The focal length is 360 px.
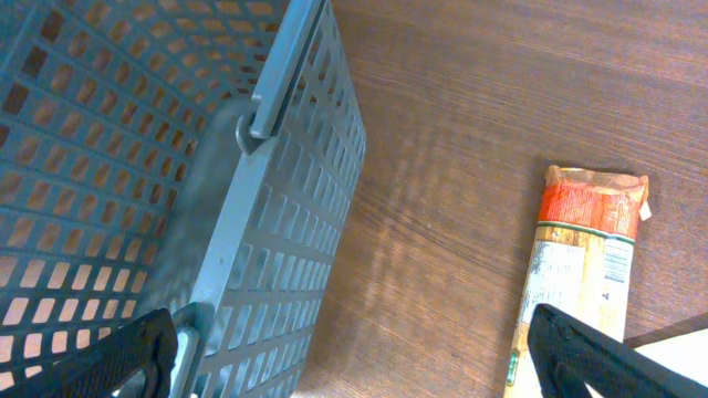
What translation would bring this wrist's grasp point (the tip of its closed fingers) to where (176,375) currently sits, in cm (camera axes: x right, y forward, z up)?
(-7.0, 4.5, -3.6)

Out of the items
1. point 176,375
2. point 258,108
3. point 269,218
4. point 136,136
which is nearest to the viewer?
point 176,375

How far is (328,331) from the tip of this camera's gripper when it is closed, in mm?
342

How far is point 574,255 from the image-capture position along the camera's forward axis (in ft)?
1.096

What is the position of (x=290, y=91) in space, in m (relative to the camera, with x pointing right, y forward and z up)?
(-0.031, 0.170, 0.051)

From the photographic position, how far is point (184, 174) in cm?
47.5

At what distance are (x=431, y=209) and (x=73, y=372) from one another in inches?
15.13

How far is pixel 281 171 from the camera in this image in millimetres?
200

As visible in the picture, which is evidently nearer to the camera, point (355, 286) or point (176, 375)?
point (176, 375)

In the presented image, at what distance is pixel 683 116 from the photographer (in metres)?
0.374

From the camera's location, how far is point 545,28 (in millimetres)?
443

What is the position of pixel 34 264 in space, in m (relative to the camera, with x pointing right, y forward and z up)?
(-0.306, 0.339, -0.062)

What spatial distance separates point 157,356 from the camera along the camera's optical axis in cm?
8.6

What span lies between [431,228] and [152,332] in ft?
1.173

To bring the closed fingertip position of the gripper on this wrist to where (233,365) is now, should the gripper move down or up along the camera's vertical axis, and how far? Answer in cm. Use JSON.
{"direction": "down", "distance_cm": 6.2}

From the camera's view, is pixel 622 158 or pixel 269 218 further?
pixel 622 158

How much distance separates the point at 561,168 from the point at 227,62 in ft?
1.315

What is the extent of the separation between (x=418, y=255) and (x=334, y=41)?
25.2 cm

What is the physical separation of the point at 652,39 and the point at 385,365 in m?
0.474

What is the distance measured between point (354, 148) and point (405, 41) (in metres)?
0.209

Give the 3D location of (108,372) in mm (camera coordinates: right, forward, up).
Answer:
(-48, 69, -33)

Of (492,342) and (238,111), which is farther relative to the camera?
(238,111)

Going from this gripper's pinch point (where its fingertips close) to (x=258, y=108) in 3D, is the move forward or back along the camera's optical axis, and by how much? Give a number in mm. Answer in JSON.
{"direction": "forward", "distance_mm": 66}

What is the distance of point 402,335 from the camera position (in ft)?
1.285

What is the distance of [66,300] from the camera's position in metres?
0.369

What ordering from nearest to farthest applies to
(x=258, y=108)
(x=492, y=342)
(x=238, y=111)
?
(x=258, y=108)
(x=492, y=342)
(x=238, y=111)

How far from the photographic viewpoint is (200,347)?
152mm
